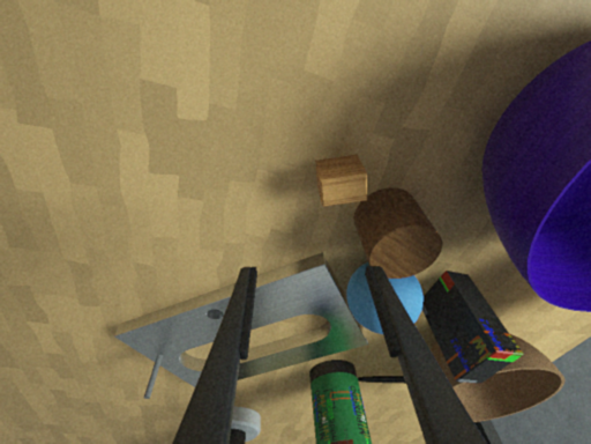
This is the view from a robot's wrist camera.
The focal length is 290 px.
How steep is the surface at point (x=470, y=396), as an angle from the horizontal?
approx. 72 deg

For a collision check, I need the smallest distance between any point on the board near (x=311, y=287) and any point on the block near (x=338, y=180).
approx. 6.3 centimeters

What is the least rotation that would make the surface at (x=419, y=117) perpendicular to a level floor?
approx. 90 deg

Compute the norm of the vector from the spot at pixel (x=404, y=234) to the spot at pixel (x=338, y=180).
approx. 5.0 centimeters

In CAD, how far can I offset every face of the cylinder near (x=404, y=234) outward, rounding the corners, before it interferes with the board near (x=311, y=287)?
approx. 3.4 centimeters

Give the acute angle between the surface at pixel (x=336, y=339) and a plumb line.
approx. 90 deg

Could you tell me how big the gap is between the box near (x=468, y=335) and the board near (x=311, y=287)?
approx. 6.1 centimeters

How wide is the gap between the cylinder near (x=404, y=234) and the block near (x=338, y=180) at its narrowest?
approx. 1.6 centimeters

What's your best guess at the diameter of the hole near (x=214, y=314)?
approx. 1.5 centimeters

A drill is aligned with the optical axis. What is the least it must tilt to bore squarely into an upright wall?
approx. 52 deg

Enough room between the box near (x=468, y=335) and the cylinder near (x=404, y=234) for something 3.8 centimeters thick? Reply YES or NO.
YES

